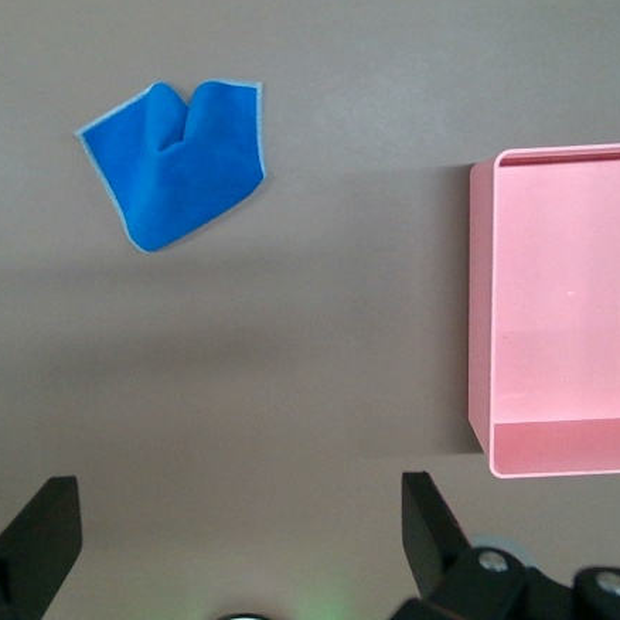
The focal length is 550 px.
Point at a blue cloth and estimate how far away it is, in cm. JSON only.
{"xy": [177, 163], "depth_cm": 52.4}
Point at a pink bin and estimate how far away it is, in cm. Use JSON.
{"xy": [598, 326], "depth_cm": 61.4}
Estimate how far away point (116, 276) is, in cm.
62.1
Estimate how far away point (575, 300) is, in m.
0.610
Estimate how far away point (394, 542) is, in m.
0.674
